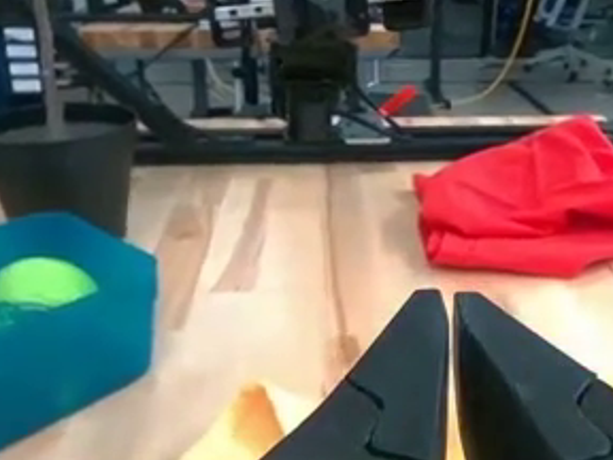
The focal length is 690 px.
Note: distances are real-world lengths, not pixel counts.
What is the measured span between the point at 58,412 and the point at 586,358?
29.7 centimetres

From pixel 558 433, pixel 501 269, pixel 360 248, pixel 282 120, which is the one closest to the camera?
pixel 558 433

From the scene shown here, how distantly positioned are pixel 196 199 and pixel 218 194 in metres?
0.021

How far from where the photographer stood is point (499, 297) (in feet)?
1.571

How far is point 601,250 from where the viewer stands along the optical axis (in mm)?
512

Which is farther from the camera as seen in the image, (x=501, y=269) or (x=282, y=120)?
(x=282, y=120)

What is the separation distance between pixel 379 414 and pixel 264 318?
1.320ft

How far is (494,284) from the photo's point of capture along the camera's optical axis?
1.625 ft

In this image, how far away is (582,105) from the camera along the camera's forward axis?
401.3cm

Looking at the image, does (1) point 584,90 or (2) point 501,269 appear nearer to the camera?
(2) point 501,269

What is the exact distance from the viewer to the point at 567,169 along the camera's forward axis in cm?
59.8

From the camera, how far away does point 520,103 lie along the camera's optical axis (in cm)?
405.3

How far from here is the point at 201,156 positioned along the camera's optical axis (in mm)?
758

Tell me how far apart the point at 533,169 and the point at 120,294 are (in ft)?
1.323

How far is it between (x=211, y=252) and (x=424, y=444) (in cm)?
50.7

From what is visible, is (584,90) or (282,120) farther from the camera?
(584,90)

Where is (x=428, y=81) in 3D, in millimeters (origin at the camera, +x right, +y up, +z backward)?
(744, 895, -4123)

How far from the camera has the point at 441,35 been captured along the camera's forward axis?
171.07 inches

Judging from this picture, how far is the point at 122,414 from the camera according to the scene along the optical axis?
15.15 inches

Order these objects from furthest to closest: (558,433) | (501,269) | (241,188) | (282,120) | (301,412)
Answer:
(282,120), (241,188), (501,269), (301,412), (558,433)

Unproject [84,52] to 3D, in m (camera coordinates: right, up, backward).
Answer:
(-0.213, 0.173, -0.700)

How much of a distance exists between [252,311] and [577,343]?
21.3 centimetres

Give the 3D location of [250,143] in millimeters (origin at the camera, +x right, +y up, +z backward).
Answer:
(-58, 93, -755)
